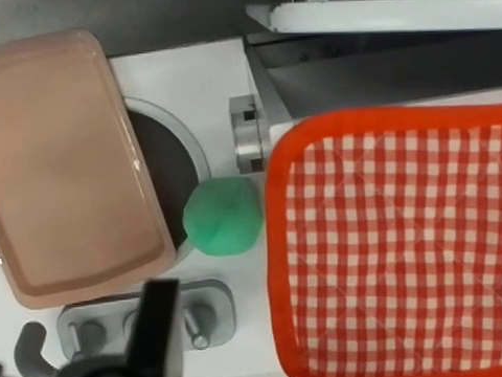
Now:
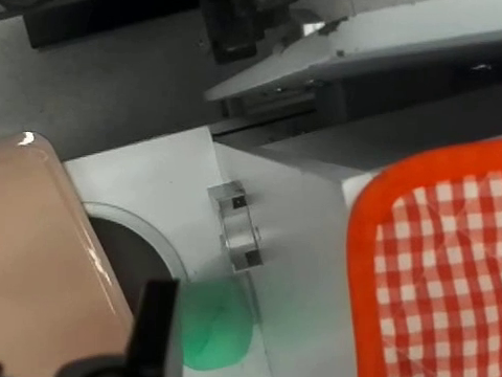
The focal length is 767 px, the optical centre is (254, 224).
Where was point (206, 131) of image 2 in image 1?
[238, 42]
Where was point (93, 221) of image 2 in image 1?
[131, 115]
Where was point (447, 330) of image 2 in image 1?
[337, 245]
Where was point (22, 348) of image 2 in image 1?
[63, 220]
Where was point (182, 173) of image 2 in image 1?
[214, 79]
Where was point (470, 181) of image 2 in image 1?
[369, 136]
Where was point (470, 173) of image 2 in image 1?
[369, 130]
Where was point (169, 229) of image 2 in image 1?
[197, 129]
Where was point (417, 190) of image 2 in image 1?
[326, 138]
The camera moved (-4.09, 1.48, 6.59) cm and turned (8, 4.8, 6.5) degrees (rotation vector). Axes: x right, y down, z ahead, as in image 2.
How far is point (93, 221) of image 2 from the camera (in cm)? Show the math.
Same point in image 1: (131, 115)
Lens distortion: small
Corrected for the turn = (131, 115) rotated by (-8, -4.8, -6.5) degrees = (60, 240)
Shift in x = 60 - 93 = -33 px
Pixels from centre = 60 - 254 = -194 px
Depth = (focal length * move right - pixels from centre * move ahead) / shift = (767 * (-4.09) - (-194) * 6.59) / (-33) = (-3137.03 - (-1278.46)) / (-33) = -1858.57 / (-33) = 56.3 cm
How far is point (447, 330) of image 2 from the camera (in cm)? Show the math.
Same point in image 1: (337, 245)
Lens distortion: small
Corrected for the turn = (337, 245) rotated by (-8, -4.8, -6.5) degrees = (281, 347)
Shift in x = 281 - 447 = -166 px
Pixels from centre = 281 - 254 = 27 px
Depth = (focal length * move right - pixels from centre * move ahead) / shift = (767 * (-4.09) - 27 * 6.59) / (-166) = (-3137.03 - 177.93) / (-166) = -3314.96 / (-166) = 20.0 cm
